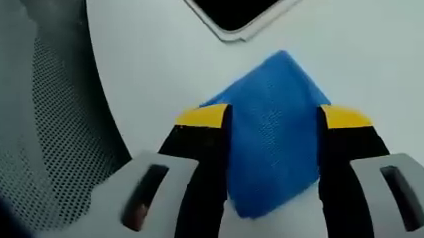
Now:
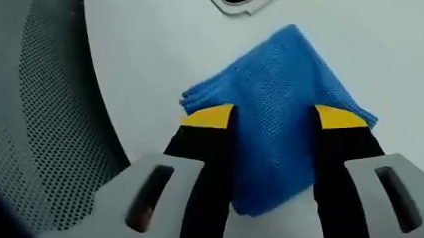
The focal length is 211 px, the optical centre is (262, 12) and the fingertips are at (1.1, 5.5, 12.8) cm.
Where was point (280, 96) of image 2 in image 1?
[275, 113]
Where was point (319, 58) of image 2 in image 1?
[309, 80]
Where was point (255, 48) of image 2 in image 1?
[249, 73]
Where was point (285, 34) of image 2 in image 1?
[277, 60]
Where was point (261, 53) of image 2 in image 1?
[255, 77]
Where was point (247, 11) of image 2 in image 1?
[242, 38]
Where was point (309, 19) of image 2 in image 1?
[300, 43]
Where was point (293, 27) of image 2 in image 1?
[284, 53]
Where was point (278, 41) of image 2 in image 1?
[271, 66]
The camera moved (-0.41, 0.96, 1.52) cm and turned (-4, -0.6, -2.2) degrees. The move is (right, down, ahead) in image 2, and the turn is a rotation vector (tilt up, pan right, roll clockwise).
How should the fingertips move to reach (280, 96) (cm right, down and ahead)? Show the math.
Same point in image 1: (275, 113)
Lens distortion: too large to triangulate
Estimated depth ≈ 11.5 cm
Right of the camera ≈ 1.0 cm
Down from the camera ≈ 4.9 cm
Offset = (right, down, depth) - fingertips = (1.0, 4.9, 11.5) - (1.1, 5.5, 12.8) = (-0.1, -0.6, -1.3) cm
Would closing now pinch that exact spot? yes
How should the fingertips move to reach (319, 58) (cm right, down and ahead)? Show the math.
Same point in image 1: (309, 80)
Lens distortion: small
Without the rotation = (309, 80) rotated by (4, 0.6, 2.2) degrees = (308, 66)
Parallax in x = 308 - 319 = -11 px
Pixels from centre = 308 - 262 = 46 px
Depth = (focal length × move right - pixels from centre × move ahead) / parallax = (211 × (-0.41) - 46 × 1.52) / (-11) = (-86.51 - 69.92) / (-11) = -156.43 / (-11) = 14.2 cm
Right of the camera ≈ 4.0 cm
Down from the camera ≈ 3.2 cm
Offset = (right, down, depth) - fingertips = (4.0, 3.2, 14.2) - (1.1, 5.5, 12.8) = (2.9, -2.3, 1.4) cm
Would closing now pinch that exact spot? no
